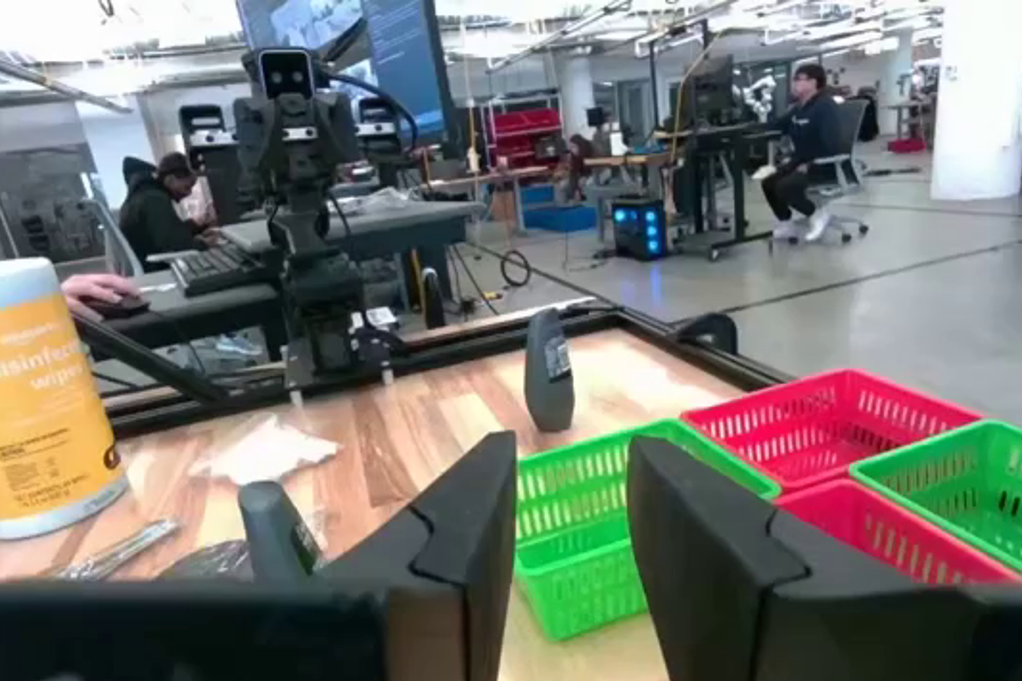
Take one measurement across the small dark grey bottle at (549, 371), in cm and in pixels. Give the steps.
Actual span ~ 10.8 cm
Opposite edges: (549, 309), (549, 430)
Span in pixels = 430 - 309 = 121 px
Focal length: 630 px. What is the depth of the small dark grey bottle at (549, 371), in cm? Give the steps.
Depth = focal length * actual span / span in pixels = 630 * 10.8 / 121 = 56.2 cm
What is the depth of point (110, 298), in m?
1.001
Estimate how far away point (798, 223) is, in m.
5.203
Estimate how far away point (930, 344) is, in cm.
289.4
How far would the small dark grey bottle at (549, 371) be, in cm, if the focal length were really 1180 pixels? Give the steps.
Depth = focal length * actual span / span in pixels = 1180 * 10.8 / 121 = 105.3 cm
